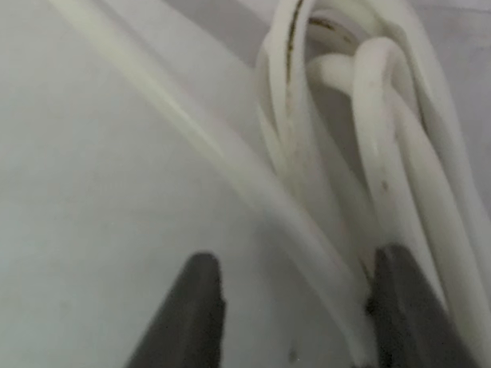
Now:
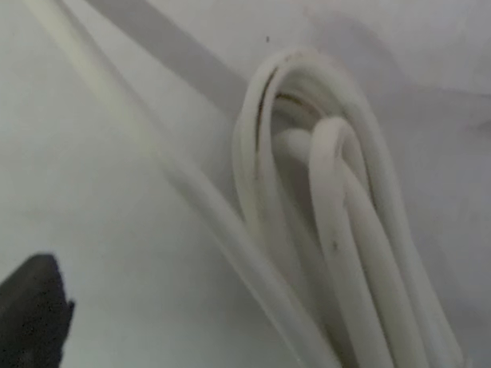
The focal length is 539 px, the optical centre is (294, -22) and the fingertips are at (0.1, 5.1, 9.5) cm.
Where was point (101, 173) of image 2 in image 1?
[52, 120]
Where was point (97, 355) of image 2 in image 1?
[53, 333]
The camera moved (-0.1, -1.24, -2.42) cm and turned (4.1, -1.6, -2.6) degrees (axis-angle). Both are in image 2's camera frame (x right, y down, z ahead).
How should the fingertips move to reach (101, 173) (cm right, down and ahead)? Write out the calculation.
Match in image 1: (52, 120)
Lens distortion: small
With the camera's turn undone = (52, 120) rotated by (-4.1, 1.6, 2.6) degrees = (58, 149)
Parallax in x = 58 - 101 = -43 px
Pixels from centre = 58 - 294 = -236 px
Depth = (focal length × move right - pixels from centre × move ahead) / parallax = (539 × (-0.1) - (-236) × (-2.42)) / (-43) = (-53.9 - 571.12) / (-43) = -625.02 / (-43) = 14.5 cm
Right of the camera ≈ -5.2 cm
Down from the camera ≈ 4.9 cm
From the fingertips = (right, down, depth) - fingertips = (-5.2, 4.9, 14.5) - (0.1, 5.1, 9.5) = (-5.3, -0.2, 5.0) cm
Would closing now pinch that exact spot? no
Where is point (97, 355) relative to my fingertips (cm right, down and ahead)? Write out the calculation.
Match in image 1: (53, 333)
Lens distortion: small
With the camera's turn undone = (53, 333) rotated by (-4.1, 1.6, 2.6) degrees = (42, 374)
Parallax in x = 42 - 97 = -55 px
Pixels from centre = 42 - 294 = -252 px
Depth = (focal length × move right - pixels from centre × move ahead) / parallax = (539 × (-0.1) - (-252) × (-2.42)) / (-55) = (-53.9 - 609.84) / (-55) = -663.74 / (-55) = 12.1 cm
Right of the camera ≈ -4.5 cm
Down from the camera ≈ 7.9 cm
From the fingertips = (right, down, depth) - fingertips = (-4.5, 7.9, 12.1) - (0.1, 5.1, 9.5) = (-4.6, 2.8, 2.6) cm
Would closing now pinch that exact spot? no
